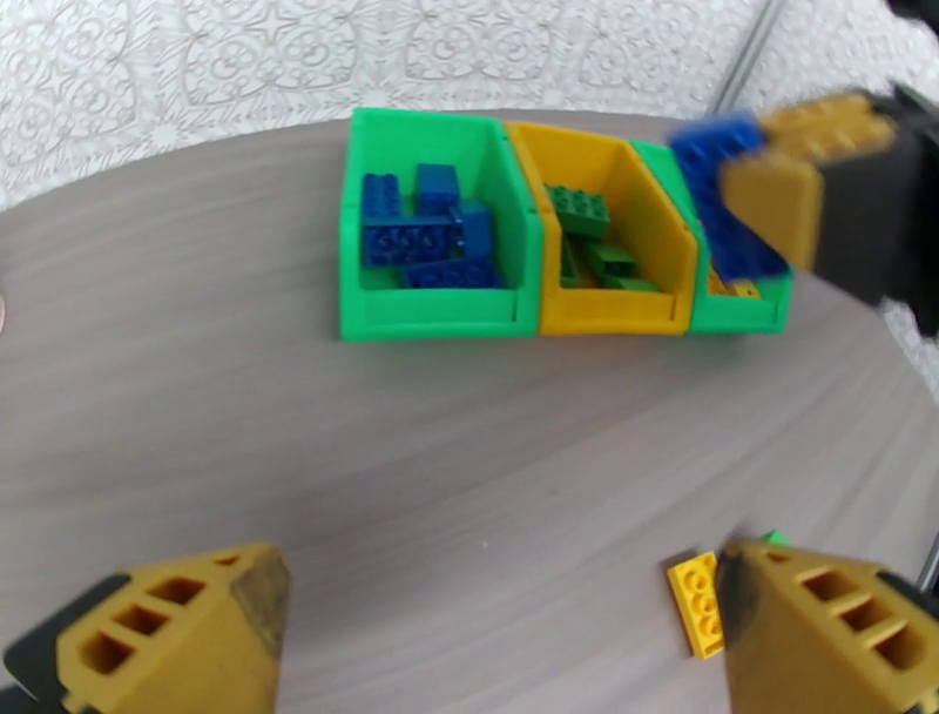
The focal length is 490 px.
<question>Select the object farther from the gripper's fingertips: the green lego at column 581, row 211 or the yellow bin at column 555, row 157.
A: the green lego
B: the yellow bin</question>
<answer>B</answer>
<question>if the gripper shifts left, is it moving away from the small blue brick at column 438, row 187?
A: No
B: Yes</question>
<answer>A</answer>
